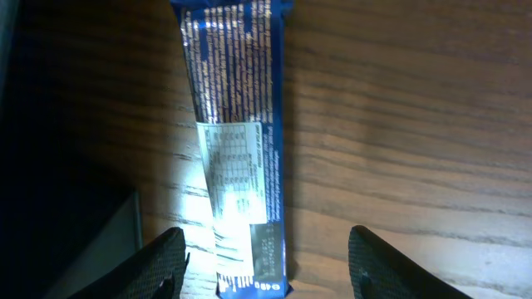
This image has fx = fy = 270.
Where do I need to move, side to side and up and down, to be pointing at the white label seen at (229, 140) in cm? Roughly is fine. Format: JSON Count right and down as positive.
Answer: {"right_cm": -1, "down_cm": -3}
